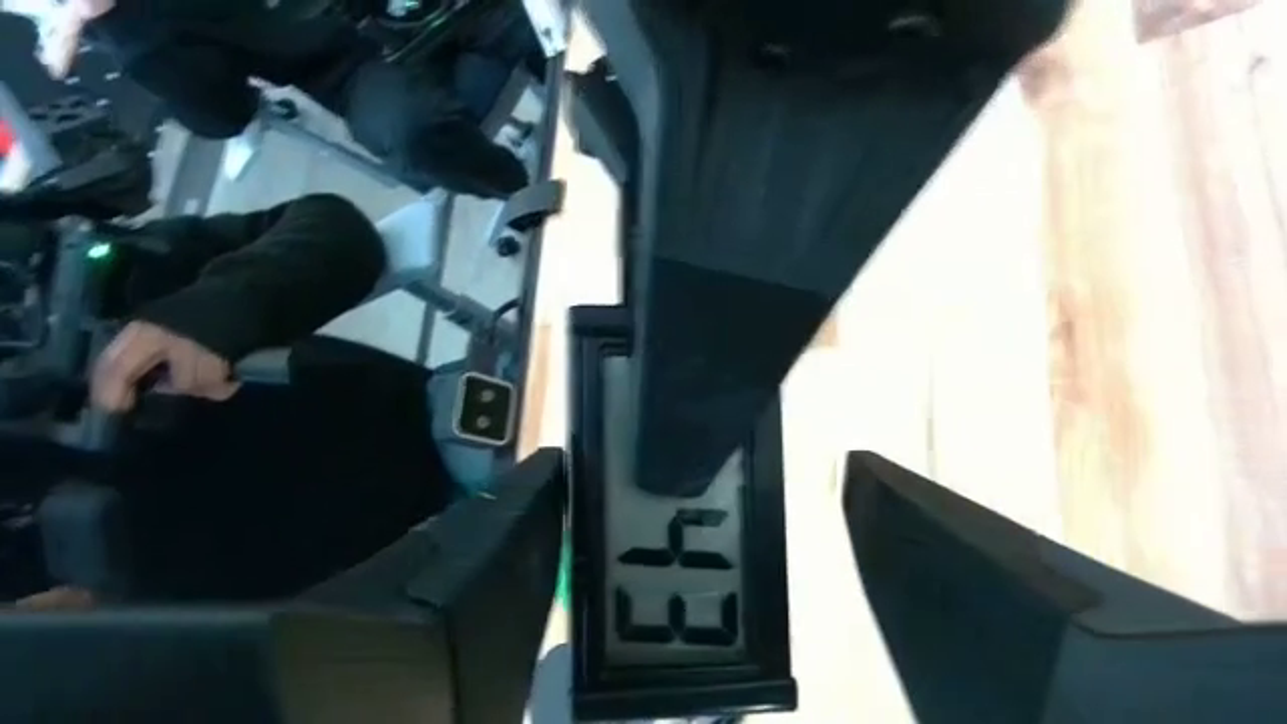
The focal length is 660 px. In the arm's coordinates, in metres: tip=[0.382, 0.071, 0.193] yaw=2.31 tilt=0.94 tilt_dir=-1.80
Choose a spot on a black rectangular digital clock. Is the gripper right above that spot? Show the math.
Black rectangular digital clock: pixel (674, 584)
Going straight down, the gripper lands at: (706, 476)
Error right in the image ≈ -0.001 m
Error up in the image ≈ -0.018 m
Image right, in the arm's axes = (cos(yaw), sin(yaw)) = (cos(2.31), sin(2.31)) = (-0.674, 0.739)
Image up, in the arm's axes = (-sin(yaw), cos(yaw)) = (-0.739, -0.674)
Move = error right · image right + error up · image up = -0.001 · (-0.674, 0.739) + (-0.018) · (-0.739, -0.674) = (0.014, 0.011) m
New position = tip + move = (0.382, 0.071) + (0.014, 0.011) = (0.396, 0.082) m
Length of the move = √(0.014² + 0.011²) = 0.018 m
Lined up (within 0.02 m)? 0.018 < 0.02, so yes
